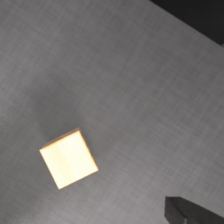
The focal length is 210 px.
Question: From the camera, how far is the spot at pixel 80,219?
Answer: approximately 25.8 cm

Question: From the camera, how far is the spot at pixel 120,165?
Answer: approximately 26.4 cm

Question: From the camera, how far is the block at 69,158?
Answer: approximately 21.0 cm

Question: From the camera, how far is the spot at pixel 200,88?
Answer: approximately 27.8 cm

